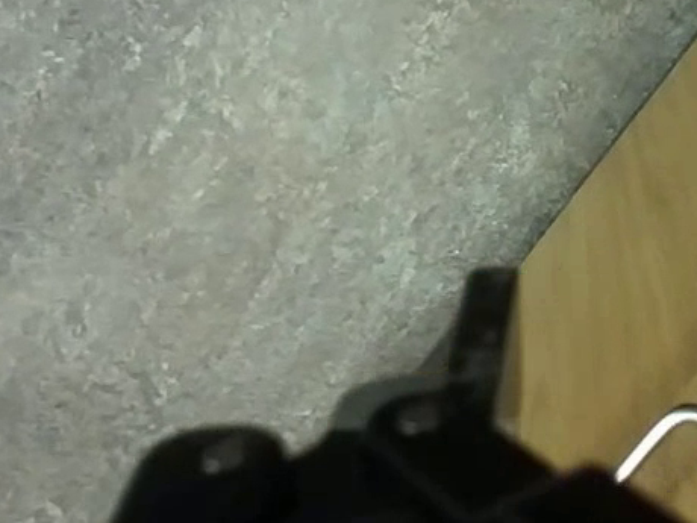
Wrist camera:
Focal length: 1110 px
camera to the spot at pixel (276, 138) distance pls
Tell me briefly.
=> The camera is separated from the spot at pixel (276, 138) by 120.0 centimeters.
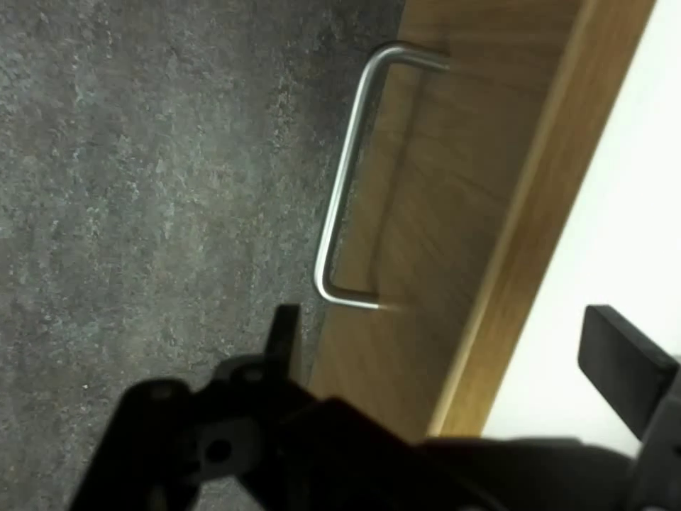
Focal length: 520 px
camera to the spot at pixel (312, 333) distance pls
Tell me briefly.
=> The camera is separated from the spot at pixel (312, 333) by 111.2 centimeters.
